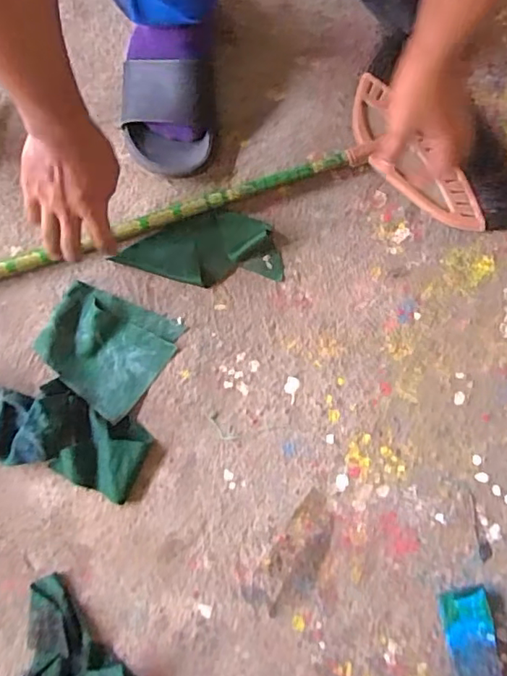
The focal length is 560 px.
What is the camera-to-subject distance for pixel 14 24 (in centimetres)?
38.8

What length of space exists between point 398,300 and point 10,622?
54.1 cm

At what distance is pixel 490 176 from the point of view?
2.124ft

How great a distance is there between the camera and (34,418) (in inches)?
23.64

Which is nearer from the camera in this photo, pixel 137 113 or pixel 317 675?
pixel 317 675

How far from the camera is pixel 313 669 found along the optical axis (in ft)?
1.930

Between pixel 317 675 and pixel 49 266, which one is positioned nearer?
pixel 317 675

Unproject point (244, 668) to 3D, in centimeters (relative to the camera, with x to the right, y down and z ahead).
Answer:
(-0.9, 33.3, 59.3)

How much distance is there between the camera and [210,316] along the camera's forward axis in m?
0.647

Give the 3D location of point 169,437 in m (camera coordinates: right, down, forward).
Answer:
(-0.093, 0.109, 0.631)

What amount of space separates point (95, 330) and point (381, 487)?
0.361 metres

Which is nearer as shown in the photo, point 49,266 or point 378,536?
point 378,536

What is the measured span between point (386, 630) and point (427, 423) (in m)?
0.212

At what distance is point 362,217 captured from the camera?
65.3cm

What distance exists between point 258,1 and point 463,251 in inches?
16.71

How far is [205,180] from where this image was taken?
65.3 cm

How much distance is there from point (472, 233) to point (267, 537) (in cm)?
40.9

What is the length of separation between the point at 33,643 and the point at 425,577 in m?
0.406

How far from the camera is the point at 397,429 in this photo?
615 mm

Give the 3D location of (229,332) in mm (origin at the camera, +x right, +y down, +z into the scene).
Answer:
(-27, -7, 644)

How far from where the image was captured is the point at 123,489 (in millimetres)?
618
